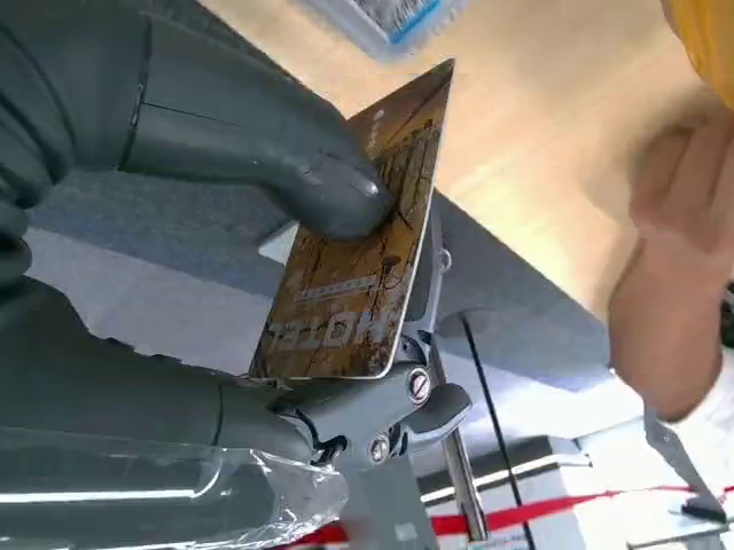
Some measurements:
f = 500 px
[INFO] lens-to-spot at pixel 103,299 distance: 5.4 feet.
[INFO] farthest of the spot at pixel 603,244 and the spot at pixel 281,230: The spot at pixel 281,230.
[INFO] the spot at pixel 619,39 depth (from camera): 0.8 feet.
